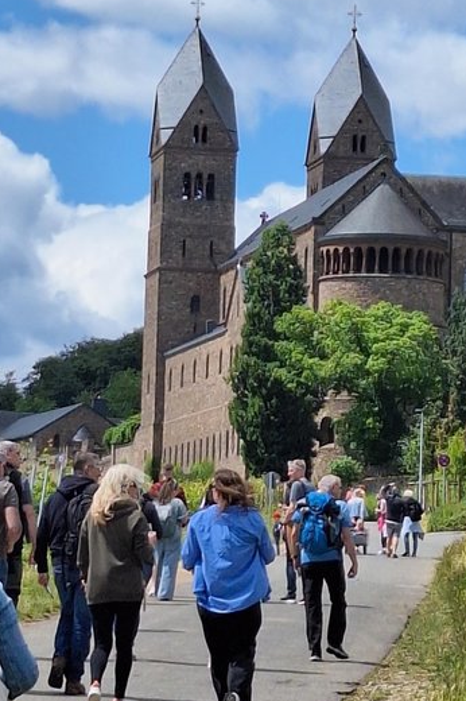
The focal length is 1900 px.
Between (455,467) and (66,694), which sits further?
(455,467)

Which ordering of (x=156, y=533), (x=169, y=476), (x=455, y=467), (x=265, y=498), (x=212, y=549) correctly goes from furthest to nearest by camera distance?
(x=455, y=467), (x=265, y=498), (x=169, y=476), (x=156, y=533), (x=212, y=549)

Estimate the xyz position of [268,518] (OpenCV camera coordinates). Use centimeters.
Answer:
(105, 493, 5573)

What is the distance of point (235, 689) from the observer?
12.2m

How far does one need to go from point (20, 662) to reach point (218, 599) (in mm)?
6307

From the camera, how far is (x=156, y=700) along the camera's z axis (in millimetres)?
13651

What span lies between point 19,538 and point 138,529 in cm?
86

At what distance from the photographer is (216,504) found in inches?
497

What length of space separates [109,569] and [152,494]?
11.8 meters

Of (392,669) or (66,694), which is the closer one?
(66,694)

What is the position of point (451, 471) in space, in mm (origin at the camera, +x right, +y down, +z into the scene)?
(8573, 4724, 74397)

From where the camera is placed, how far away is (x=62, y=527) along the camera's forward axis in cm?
1382

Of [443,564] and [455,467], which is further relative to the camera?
[455,467]

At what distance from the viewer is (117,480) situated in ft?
42.3

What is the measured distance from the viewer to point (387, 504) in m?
39.3

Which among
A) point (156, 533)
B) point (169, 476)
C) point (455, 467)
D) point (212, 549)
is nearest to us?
point (212, 549)

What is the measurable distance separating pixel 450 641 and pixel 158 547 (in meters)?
7.89

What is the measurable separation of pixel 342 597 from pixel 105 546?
179 inches

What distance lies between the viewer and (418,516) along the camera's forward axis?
3851 centimetres

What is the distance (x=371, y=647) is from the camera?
18078 millimetres

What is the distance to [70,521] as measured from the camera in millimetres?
13786

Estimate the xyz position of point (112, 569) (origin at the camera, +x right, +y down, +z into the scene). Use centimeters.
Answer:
(-81, 148, 1277)

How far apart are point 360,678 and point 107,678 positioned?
82.8 inches
